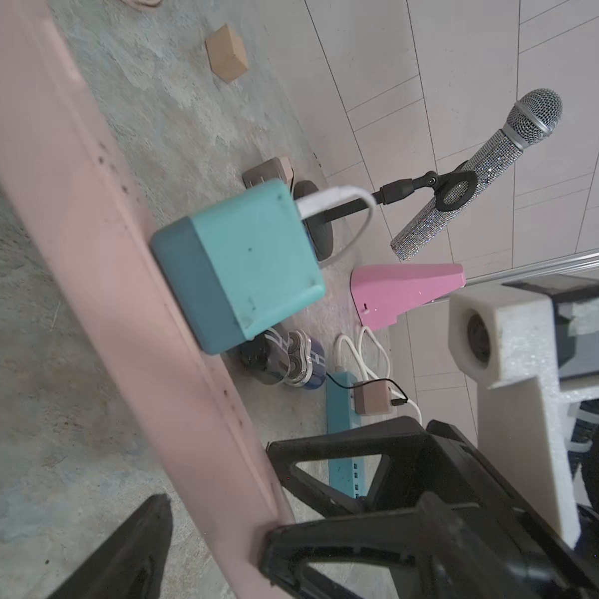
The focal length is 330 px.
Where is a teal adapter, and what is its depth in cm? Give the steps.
Pixel: (243, 269)
Edges: (176, 298), (306, 234)
Apparent size = sqrt((306 - 176)^2 + (298 - 234)^2) = 145 px
Real size ≈ 4.2 cm
Distance from the camera = focal length * real size / apparent size = 330 * 4.2 / 145 = 9.6 cm
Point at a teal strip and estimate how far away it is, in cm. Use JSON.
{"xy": [340, 408], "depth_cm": 42.3}
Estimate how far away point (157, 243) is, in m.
0.093
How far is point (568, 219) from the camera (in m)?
0.751
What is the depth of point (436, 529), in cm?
7.8
